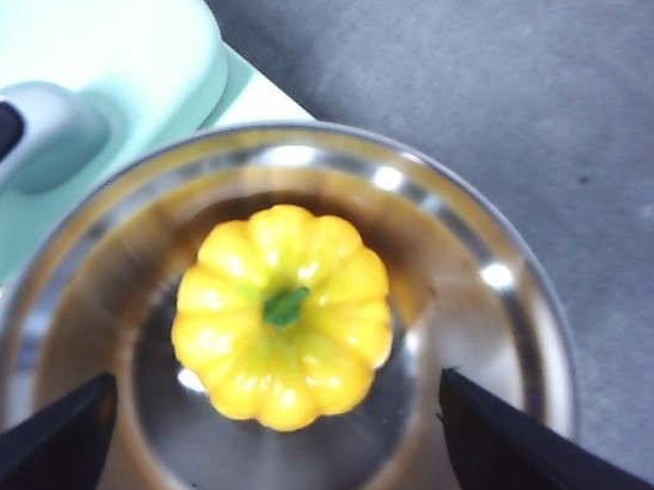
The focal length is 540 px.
### Check whether the width of the pumpkin is under 130 mm.
Yes.

### Give the 3D distance separating the small steamer at (485, 284) and the pumpkin at (282, 316). (in millimeters) Just the number.
61

### Report the depth value at the small steamer. (in millimeters) Just the number.
151

